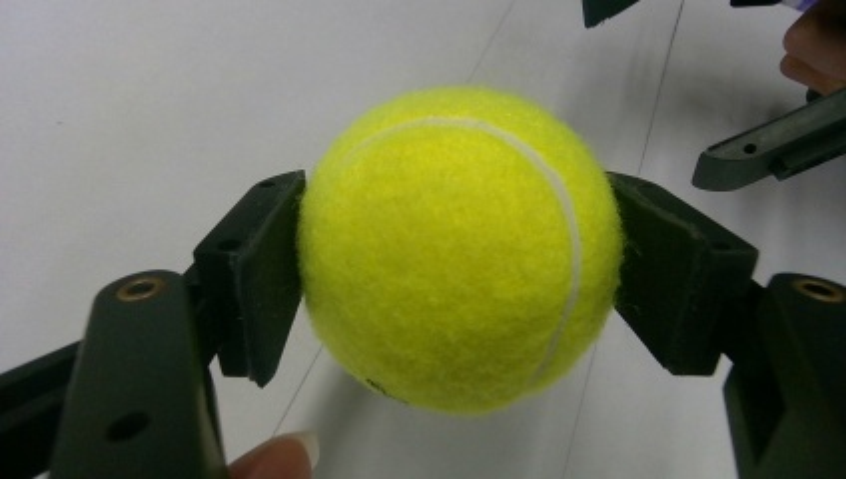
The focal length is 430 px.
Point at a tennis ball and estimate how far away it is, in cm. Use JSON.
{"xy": [459, 240], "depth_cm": 7.4}
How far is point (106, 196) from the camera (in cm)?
15.9
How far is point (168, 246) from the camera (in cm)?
15.5
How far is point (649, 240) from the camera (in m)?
0.088
